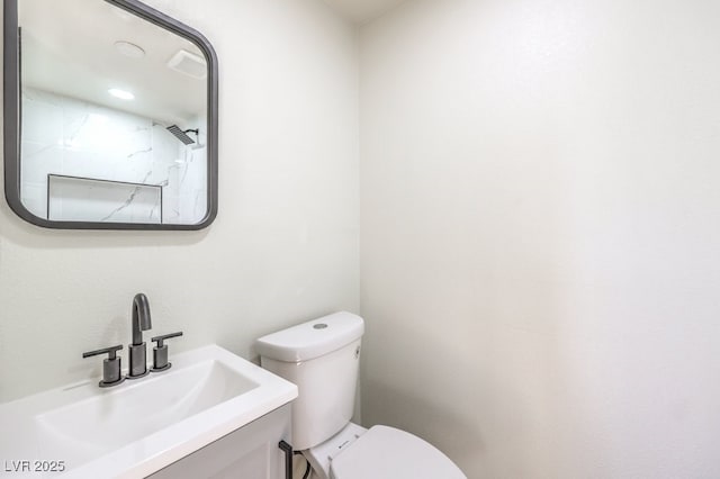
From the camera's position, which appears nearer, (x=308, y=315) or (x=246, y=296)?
(x=246, y=296)

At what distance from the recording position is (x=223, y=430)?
2.00ft

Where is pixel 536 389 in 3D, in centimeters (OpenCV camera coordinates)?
(65, 55, 109)

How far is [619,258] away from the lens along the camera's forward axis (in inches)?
37.4

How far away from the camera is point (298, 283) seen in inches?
51.3

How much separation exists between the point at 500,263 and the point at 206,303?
1091 millimetres

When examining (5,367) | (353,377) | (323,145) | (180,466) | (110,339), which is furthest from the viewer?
(323,145)

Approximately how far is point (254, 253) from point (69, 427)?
25.7 inches

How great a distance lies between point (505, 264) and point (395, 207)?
560mm

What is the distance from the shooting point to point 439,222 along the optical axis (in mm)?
1315

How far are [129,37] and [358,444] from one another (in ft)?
4.91

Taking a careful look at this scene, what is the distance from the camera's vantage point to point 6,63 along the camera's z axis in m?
0.68

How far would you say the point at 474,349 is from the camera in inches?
48.3

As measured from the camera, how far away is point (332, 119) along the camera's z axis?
146 cm

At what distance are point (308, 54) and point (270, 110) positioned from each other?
0.38 meters

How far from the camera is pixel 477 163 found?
47.7 inches

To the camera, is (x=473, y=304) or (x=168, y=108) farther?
(x=473, y=304)

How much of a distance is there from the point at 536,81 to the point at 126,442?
1.65 meters

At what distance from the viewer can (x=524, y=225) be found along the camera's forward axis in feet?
3.64

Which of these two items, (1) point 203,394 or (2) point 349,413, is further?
(2) point 349,413

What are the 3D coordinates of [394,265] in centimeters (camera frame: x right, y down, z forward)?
(17, 13, 147)

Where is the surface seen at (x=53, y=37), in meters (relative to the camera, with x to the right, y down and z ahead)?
(-0.78, -0.51, 0.75)

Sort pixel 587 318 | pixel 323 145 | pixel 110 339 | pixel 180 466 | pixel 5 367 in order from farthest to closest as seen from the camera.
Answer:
pixel 323 145 → pixel 587 318 → pixel 110 339 → pixel 5 367 → pixel 180 466
